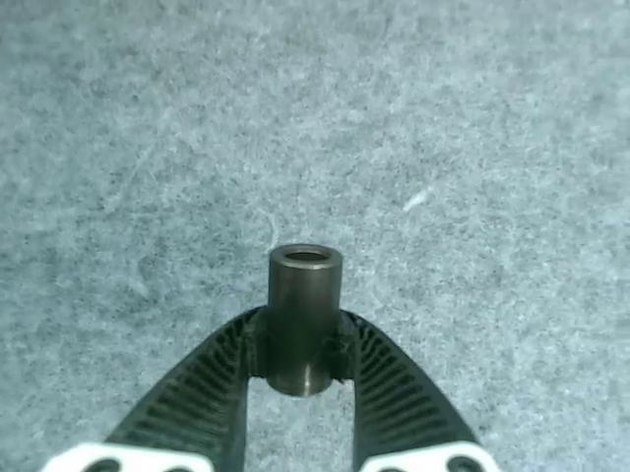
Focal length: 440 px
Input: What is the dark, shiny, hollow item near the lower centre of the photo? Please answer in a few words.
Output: A metal cylindrical sleeve
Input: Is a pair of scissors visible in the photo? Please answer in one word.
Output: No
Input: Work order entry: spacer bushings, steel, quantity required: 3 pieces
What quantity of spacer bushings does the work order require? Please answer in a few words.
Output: 3 pieces
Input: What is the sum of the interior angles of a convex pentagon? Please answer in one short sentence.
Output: The interior angles of a convex pentagon sum to 540 degrees.
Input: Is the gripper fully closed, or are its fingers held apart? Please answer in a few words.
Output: Partly open, fingers apart
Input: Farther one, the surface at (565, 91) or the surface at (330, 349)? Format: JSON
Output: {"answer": "surface at (565, 91)"}
